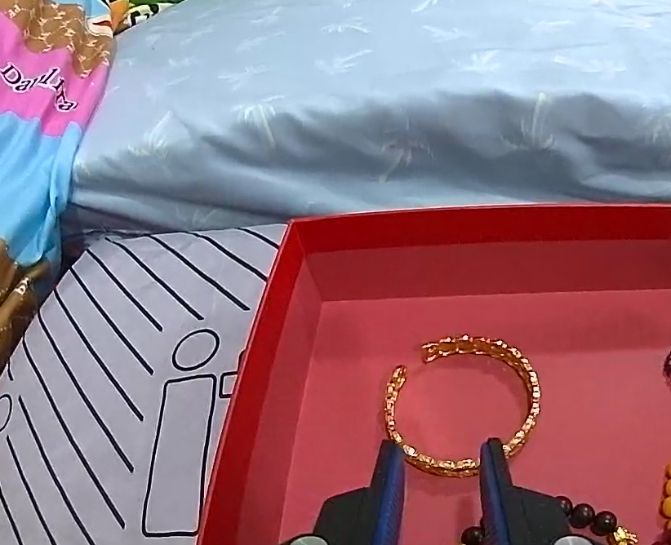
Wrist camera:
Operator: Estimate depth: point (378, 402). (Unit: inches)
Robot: Around 7.5 inches.
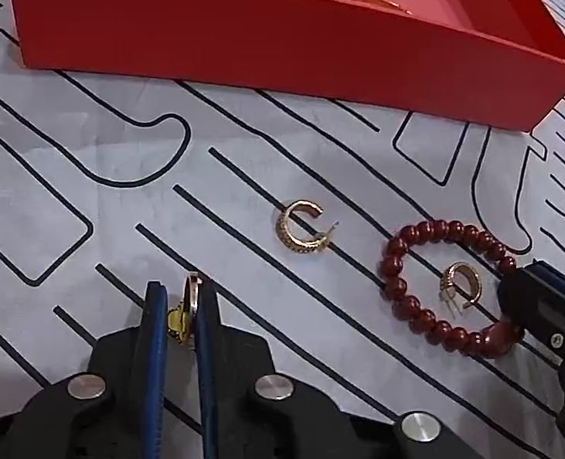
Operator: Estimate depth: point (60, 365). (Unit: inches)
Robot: Around 4.7 inches.
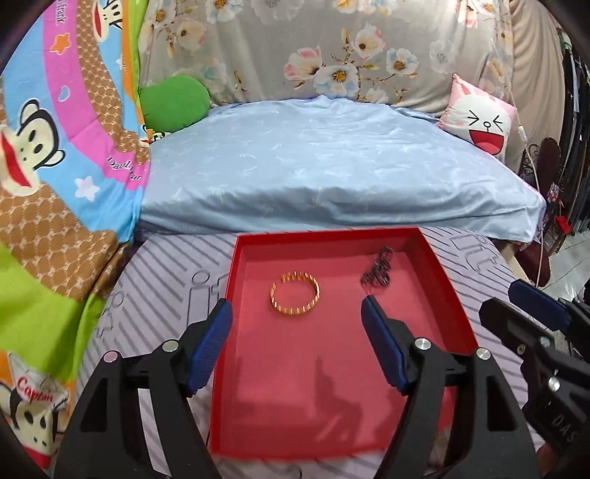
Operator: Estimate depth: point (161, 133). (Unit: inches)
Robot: Around 28.3 inches.
